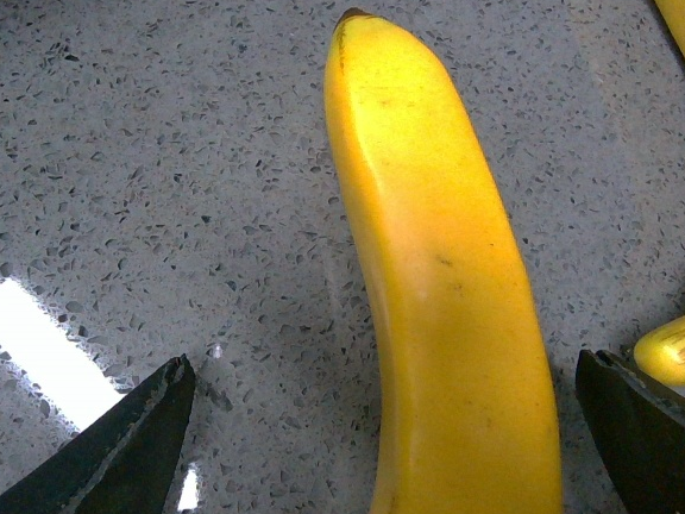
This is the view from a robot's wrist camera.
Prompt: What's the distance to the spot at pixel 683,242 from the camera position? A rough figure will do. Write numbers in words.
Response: fifteen centimetres

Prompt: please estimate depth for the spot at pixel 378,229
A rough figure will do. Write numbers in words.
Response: ten centimetres

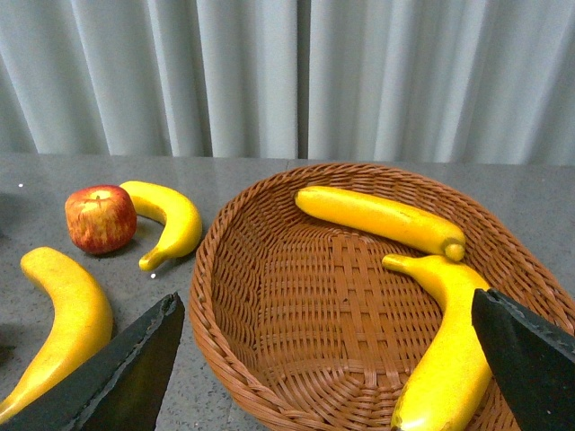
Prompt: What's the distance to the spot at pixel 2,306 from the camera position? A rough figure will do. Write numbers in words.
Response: thirty-two centimetres

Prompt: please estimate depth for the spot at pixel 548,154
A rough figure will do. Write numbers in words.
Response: sixty-one centimetres

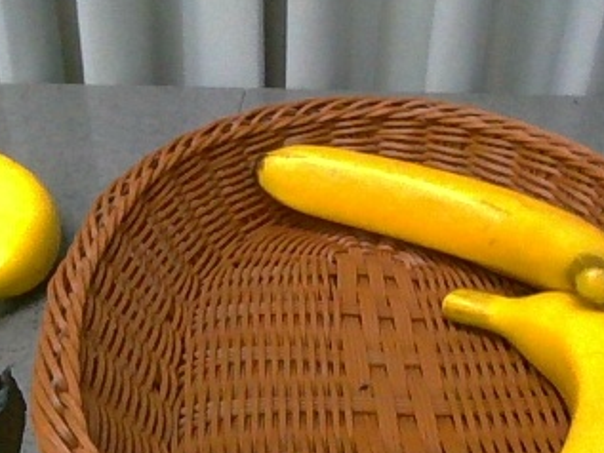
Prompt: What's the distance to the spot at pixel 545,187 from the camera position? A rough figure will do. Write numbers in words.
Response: thirty-nine centimetres

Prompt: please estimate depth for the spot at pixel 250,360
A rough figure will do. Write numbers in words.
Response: thirty-two centimetres

